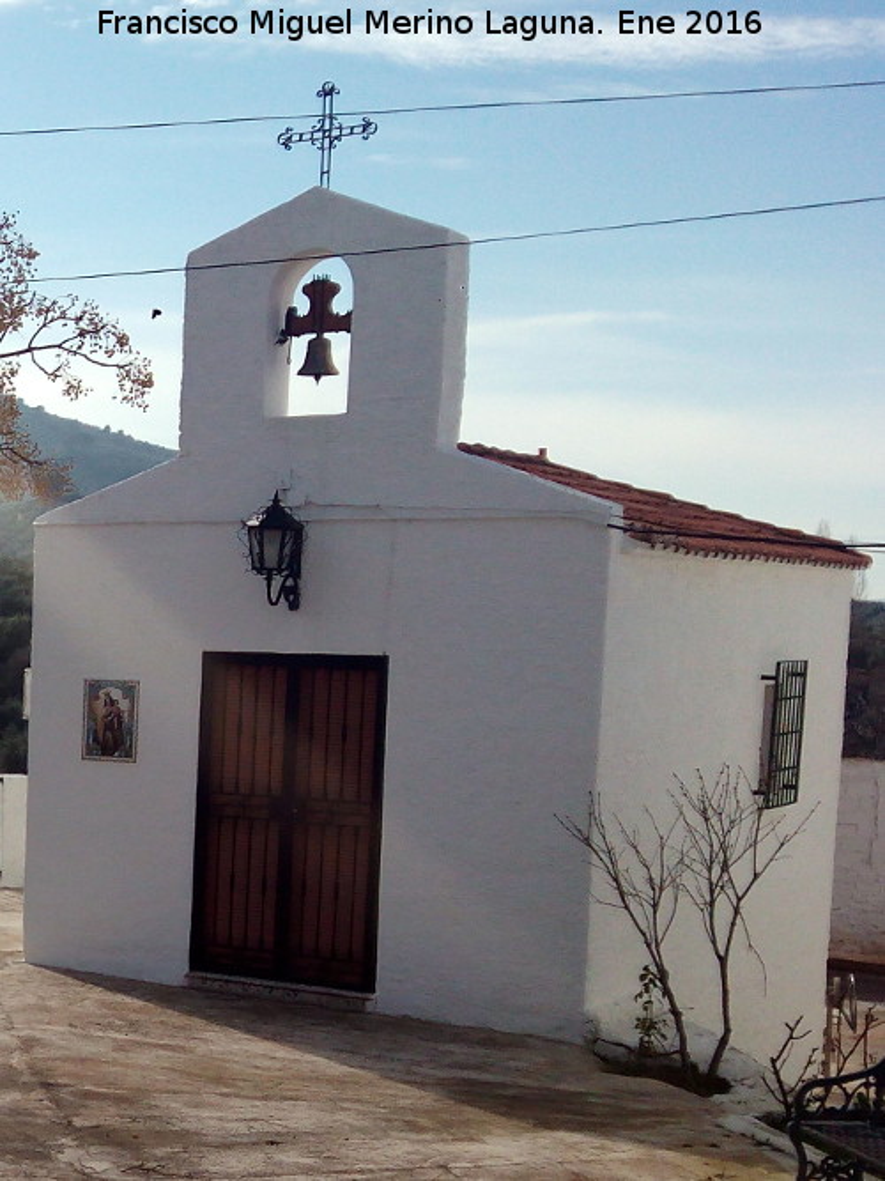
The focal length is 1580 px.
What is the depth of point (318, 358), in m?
10.02
